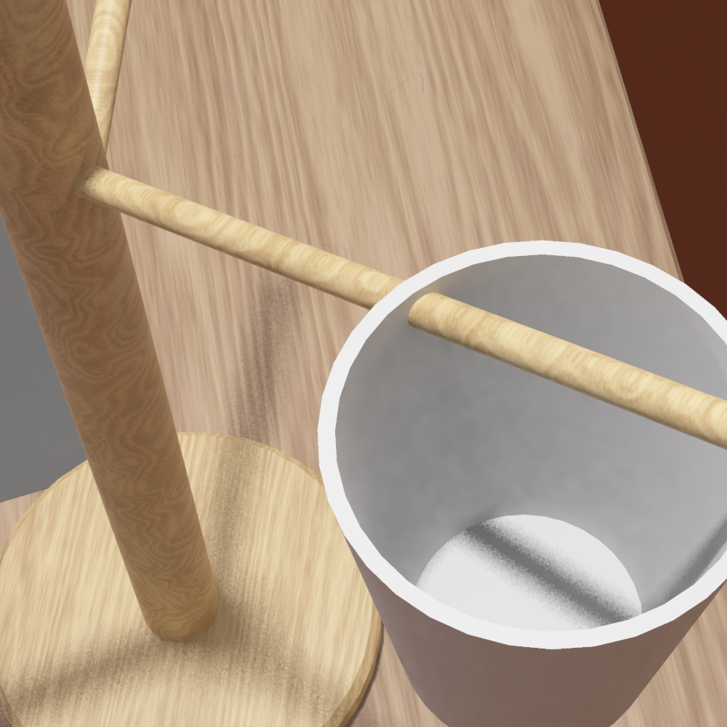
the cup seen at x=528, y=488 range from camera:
15.5 inches
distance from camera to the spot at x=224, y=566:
24.6 inches
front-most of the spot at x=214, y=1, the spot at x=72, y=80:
the spot at x=72, y=80
